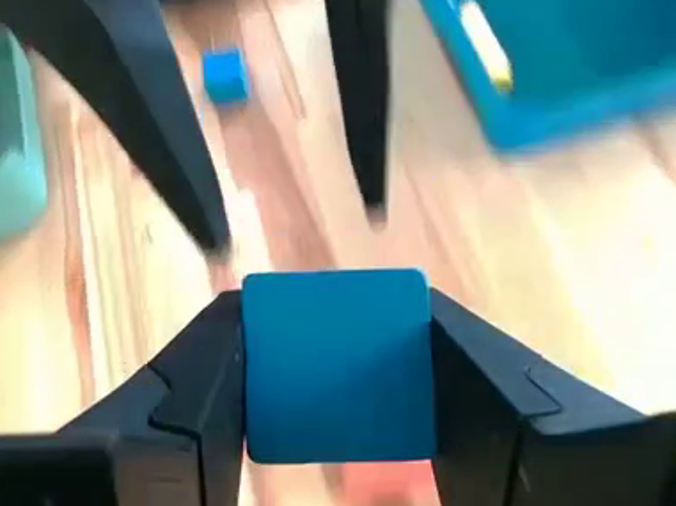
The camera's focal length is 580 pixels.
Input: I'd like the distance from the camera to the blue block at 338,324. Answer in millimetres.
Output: 93 mm
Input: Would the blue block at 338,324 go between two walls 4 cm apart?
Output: yes
